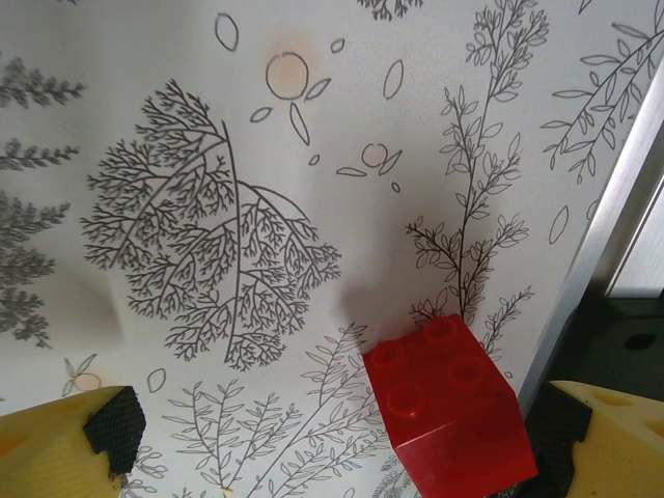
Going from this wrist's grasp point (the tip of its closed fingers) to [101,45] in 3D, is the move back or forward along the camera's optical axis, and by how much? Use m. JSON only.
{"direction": "back", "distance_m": 0.019}

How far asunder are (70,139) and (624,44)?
0.401 feet

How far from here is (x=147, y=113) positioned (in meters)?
0.08

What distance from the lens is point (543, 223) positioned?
0.11 meters

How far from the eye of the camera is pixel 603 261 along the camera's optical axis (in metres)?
0.12

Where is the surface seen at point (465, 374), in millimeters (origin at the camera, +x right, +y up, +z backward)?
(32, -31, -98)

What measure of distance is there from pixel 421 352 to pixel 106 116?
0.09 metres

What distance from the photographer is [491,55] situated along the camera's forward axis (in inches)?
3.44

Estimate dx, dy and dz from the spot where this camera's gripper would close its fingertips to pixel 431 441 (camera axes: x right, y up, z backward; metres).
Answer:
(0.021, -0.010, -0.002)

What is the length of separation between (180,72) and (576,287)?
0.406 feet

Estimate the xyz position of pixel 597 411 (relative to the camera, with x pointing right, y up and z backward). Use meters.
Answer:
(0.048, -0.030, -0.074)

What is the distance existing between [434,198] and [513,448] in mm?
66

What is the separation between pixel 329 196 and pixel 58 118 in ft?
0.19

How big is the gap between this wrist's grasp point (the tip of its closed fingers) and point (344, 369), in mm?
30

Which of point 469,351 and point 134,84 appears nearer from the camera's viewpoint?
point 134,84

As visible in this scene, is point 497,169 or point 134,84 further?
point 497,169

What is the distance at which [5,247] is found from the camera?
0.290ft

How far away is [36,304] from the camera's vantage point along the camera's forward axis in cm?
9.6

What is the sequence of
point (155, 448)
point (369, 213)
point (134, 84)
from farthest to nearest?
1. point (155, 448)
2. point (369, 213)
3. point (134, 84)

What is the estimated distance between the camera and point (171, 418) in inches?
4.72

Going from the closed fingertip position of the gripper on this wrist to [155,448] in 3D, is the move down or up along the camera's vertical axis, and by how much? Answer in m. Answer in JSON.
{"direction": "down", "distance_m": 0.027}

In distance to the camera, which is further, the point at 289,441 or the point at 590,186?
the point at 289,441

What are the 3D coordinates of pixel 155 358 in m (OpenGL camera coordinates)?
(-0.049, -0.030, -0.109)

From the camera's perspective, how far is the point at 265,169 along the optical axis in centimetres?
9.0

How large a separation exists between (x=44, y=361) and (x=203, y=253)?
52 millimetres

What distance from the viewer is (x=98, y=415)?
76 mm

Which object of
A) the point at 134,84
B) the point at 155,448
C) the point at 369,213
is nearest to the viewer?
the point at 134,84
